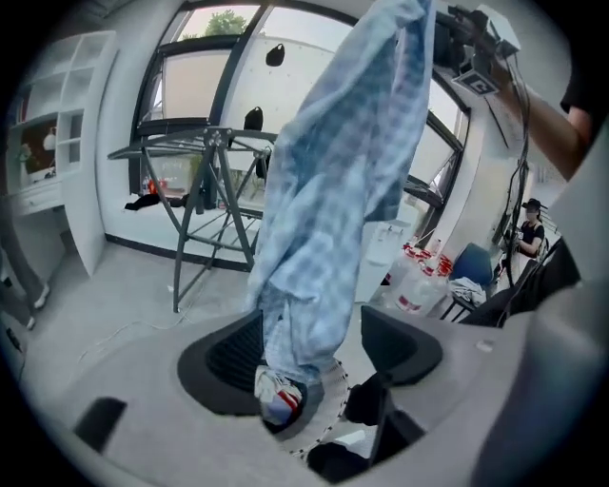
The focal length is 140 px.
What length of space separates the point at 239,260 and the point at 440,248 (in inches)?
89.41

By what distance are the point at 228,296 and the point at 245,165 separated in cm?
101.9

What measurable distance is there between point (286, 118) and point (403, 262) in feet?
5.046

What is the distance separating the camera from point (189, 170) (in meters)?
1.019

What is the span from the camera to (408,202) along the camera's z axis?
1584 mm

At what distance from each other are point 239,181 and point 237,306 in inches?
38.89

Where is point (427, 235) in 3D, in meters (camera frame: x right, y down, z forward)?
(1.646, -0.065, 1.685)

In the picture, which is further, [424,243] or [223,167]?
[424,243]

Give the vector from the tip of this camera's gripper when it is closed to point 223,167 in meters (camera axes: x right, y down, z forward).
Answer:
(-0.240, -0.248, 0.219)

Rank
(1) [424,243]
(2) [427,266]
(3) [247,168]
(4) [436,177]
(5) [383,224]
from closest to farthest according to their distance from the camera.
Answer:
(5) [383,224], (2) [427,266], (3) [247,168], (4) [436,177], (1) [424,243]

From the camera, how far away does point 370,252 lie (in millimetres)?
871

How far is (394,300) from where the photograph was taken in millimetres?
1023

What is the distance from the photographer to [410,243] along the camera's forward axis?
4.738ft

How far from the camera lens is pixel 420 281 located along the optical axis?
33.91 inches

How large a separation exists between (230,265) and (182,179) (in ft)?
3.161

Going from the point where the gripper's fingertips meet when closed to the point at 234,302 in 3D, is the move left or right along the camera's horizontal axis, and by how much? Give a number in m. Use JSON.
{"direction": "left", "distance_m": 0.495}

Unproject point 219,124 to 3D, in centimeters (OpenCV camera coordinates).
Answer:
(-67.9, -87.3, 80.0)

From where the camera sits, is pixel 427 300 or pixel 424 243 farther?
pixel 424 243

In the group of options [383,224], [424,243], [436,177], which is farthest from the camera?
[424,243]

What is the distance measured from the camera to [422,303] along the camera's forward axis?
0.866m

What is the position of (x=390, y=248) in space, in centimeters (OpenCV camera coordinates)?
(53.9, 5.8, 88.8)

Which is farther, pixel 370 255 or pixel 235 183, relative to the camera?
pixel 235 183

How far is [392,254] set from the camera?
0.907 m

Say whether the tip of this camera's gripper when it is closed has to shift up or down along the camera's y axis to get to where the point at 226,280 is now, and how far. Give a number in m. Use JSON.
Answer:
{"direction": "down", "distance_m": 0.247}

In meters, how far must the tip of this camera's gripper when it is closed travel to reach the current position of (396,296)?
1.203

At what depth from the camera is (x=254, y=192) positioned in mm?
1214

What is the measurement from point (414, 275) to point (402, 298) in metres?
0.200
